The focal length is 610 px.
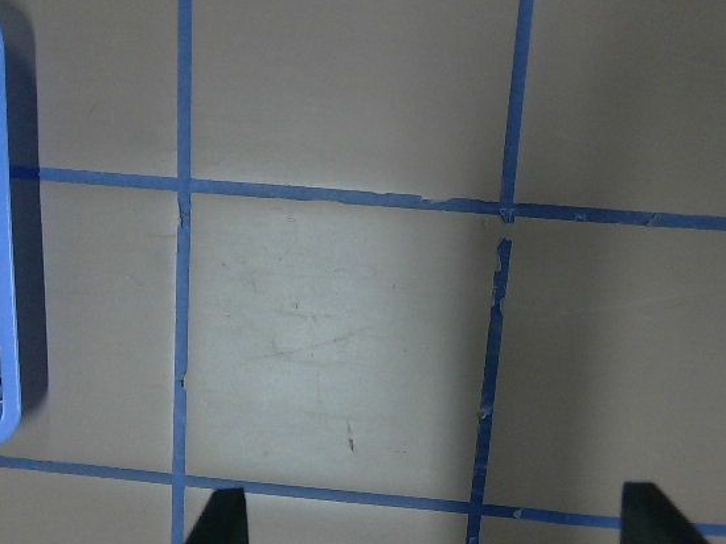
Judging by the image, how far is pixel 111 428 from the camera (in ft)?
1.642

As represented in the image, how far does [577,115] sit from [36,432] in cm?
48.9

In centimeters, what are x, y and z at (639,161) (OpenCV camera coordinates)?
(19.7, -7.9, 43.1)

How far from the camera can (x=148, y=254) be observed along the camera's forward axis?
1.555 feet

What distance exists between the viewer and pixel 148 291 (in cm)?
47.9

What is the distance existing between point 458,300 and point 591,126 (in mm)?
157

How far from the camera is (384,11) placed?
431 millimetres

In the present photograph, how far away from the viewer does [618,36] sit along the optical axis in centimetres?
41.9

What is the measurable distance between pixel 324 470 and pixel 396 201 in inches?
8.74

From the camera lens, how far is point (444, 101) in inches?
17.19

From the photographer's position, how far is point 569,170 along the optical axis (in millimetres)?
437

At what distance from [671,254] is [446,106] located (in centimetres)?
19.6

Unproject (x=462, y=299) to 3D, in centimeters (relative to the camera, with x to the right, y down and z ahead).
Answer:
(7.5, 2.0, 45.8)

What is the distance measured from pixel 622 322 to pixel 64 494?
0.469 m

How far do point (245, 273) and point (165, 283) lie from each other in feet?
0.205

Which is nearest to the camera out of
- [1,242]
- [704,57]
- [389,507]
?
[704,57]

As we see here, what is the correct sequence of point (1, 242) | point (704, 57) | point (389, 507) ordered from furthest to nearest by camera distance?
1. point (389, 507)
2. point (1, 242)
3. point (704, 57)

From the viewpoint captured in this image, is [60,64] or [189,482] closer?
[60,64]

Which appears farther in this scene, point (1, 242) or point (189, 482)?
point (189, 482)

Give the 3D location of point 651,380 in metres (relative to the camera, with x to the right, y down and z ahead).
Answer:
(0.218, 0.082, 0.456)

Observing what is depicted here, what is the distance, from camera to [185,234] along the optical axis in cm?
46.9

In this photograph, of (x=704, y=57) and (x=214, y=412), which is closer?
(x=704, y=57)

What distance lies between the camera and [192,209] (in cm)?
46.6
